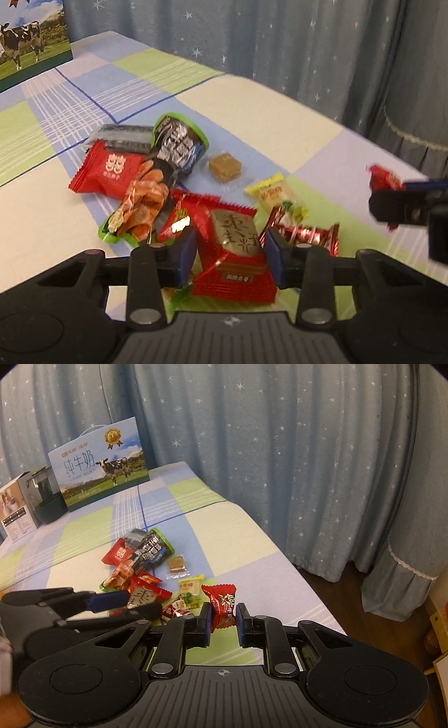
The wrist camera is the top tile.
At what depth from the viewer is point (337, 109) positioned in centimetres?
104.0

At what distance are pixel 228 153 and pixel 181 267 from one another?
0.151 meters

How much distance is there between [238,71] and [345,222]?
797 mm

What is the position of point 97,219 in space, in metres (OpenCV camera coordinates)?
(-0.094, 0.029, 0.204)

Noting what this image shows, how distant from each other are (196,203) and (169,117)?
0.088m

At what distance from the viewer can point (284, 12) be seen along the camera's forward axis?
2.724 ft

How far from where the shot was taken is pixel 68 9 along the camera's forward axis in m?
0.512

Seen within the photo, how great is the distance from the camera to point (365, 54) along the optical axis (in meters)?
0.978

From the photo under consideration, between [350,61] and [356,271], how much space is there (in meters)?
1.010

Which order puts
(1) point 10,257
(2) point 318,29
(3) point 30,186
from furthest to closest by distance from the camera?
(2) point 318,29
(3) point 30,186
(1) point 10,257

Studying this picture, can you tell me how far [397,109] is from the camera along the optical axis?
0.989 m

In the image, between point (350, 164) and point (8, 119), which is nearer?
point (350, 164)

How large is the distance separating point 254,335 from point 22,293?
0.061 m

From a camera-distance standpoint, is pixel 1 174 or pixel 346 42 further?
pixel 346 42

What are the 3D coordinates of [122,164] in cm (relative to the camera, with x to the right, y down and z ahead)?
(-7.6, -1.2, 20.9)

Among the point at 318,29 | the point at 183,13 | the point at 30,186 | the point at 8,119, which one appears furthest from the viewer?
the point at 318,29

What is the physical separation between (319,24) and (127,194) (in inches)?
36.17

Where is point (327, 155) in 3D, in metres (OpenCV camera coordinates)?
(0.095, -0.023, 0.256)

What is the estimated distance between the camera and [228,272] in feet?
0.477

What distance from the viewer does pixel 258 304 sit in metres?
0.160

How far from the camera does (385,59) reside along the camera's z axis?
0.984 metres

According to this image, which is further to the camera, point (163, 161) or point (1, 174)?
point (1, 174)

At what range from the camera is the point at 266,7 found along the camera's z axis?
802 millimetres
